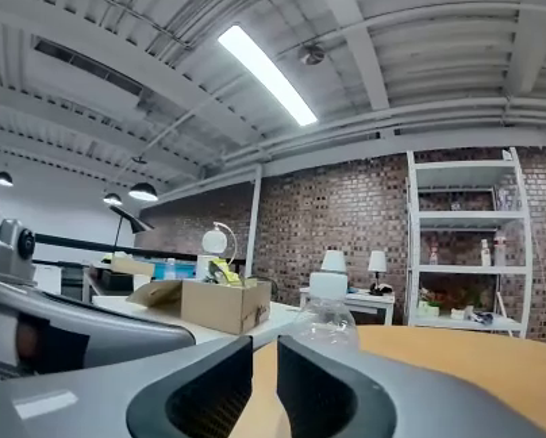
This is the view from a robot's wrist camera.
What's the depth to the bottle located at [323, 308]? About 0.15 meters
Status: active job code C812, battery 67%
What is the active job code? The job code is C812.
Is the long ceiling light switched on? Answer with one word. Yes
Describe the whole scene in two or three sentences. A gripper with two dark fingers points into a large indoor room with a patterned brick wall and an exposed ceiling. A clear plastic bottle with a white cap stands just beyond the fingers near a wood-coloured tabletop, with an open cardboard box on a table to the left. Farther back there are white lamps and a tall white shelving unit holding a few items.
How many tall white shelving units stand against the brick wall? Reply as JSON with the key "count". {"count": 1}
